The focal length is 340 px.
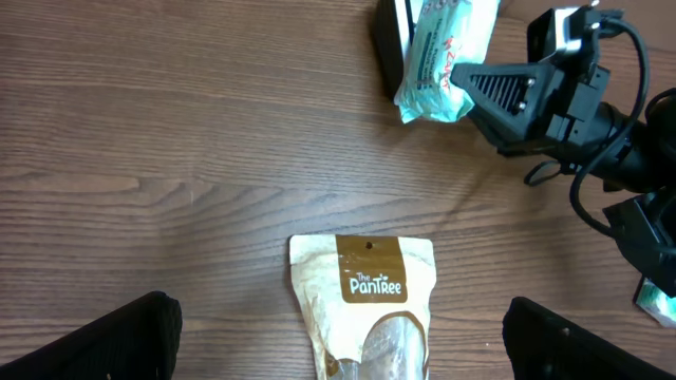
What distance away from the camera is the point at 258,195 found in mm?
336

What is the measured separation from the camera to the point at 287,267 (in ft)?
1.086

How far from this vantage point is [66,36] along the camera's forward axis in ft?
1.048

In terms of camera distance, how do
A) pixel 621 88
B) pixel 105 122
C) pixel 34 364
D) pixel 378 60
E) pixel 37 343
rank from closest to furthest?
pixel 34 364
pixel 37 343
pixel 105 122
pixel 378 60
pixel 621 88

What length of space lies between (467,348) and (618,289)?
0.224 meters

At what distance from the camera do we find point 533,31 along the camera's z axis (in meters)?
0.314

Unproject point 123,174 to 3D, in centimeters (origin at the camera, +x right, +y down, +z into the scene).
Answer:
(-19.8, -1.5, 31.0)

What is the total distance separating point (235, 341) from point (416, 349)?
0.171 m

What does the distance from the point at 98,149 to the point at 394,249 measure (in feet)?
0.956

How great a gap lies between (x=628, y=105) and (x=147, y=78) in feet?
2.033

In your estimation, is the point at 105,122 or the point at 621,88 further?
the point at 621,88

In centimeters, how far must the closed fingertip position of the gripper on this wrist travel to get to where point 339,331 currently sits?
21.2

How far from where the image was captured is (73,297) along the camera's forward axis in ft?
0.930

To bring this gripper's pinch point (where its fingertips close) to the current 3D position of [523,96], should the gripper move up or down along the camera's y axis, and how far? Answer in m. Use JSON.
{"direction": "up", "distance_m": 0.111}

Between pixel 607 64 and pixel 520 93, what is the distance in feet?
1.092

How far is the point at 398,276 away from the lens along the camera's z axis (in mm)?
328

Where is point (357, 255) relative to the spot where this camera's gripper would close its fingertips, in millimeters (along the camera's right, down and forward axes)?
(17, 27, 229)

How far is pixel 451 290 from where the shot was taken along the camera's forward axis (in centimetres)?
36.7

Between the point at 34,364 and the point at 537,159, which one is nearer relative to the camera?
the point at 34,364

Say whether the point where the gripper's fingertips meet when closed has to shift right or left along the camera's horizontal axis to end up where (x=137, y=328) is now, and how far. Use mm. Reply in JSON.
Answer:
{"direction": "left", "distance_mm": 46}

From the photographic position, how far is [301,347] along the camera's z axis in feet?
1.051

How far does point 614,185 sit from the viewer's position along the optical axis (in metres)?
0.309

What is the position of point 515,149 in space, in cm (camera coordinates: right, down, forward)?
(15.4, -3.7, 29.8)

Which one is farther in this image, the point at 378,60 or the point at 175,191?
the point at 378,60

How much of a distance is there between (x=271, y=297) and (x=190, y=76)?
23.2cm

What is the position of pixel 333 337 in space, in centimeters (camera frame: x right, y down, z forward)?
(-0.6, 12.2, 28.7)

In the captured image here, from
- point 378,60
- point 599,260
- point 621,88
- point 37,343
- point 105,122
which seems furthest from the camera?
point 621,88
